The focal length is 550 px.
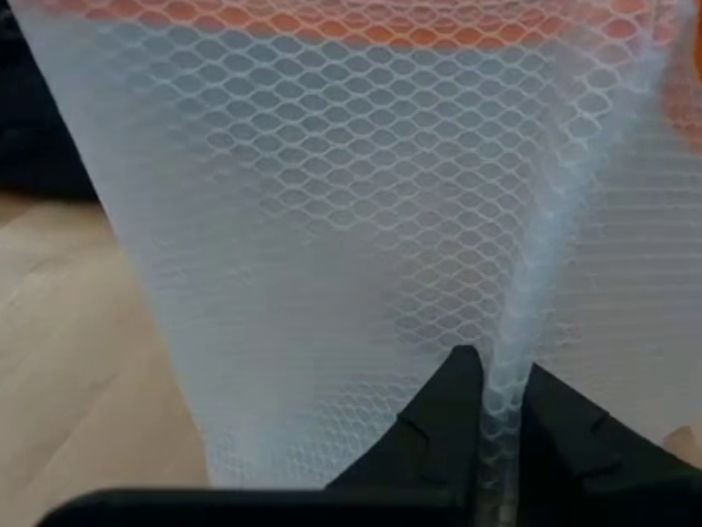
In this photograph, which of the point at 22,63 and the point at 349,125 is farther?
the point at 22,63

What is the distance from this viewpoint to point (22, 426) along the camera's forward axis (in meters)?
0.23

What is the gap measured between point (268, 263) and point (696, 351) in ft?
0.36

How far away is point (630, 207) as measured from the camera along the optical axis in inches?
4.16

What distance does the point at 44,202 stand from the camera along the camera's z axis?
38.9 centimetres

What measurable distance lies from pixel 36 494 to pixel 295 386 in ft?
0.41

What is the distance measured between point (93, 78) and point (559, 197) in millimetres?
95

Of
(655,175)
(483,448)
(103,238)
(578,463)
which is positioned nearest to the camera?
(578,463)

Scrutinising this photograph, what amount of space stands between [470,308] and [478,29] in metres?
0.06

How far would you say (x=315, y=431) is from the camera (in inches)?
6.03

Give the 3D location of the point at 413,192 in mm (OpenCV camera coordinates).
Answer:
(14, -15, 119)

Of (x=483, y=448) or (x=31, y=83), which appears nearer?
(x=483, y=448)

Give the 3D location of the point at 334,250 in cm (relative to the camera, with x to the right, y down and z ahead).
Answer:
(-0.3, -0.3, 12.7)

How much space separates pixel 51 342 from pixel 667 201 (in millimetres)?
271

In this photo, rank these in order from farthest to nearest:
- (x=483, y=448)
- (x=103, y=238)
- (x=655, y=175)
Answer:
(x=103, y=238) > (x=655, y=175) > (x=483, y=448)

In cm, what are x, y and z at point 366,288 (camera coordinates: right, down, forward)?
(0.4, 0.6, 13.0)

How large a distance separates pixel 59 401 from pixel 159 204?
0.16 metres

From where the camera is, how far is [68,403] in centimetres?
24.4

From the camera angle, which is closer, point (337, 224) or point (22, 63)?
point (337, 224)

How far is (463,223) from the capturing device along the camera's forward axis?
120mm

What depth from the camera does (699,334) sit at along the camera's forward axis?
4.94 inches

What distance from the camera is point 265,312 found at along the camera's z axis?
0.450 ft

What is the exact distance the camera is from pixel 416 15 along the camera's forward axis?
10.6cm
